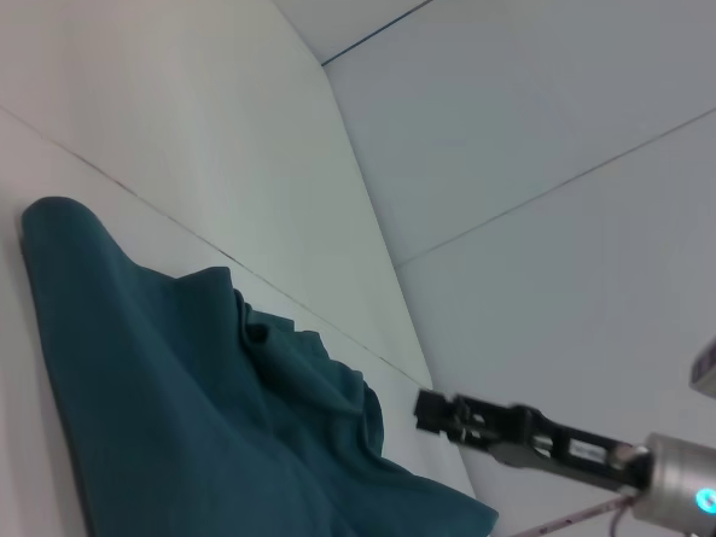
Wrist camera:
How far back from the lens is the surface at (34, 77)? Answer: 0.408 m.
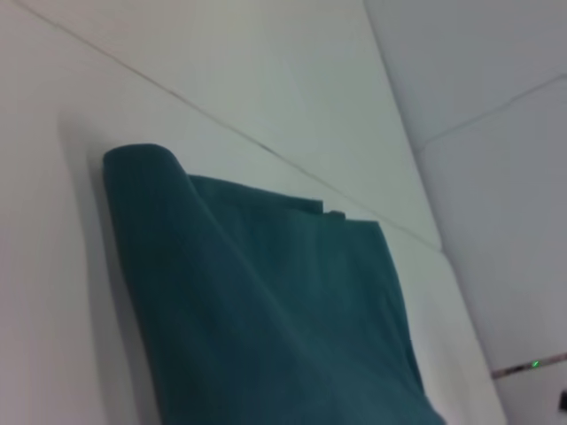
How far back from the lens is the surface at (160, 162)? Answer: 0.292 m.
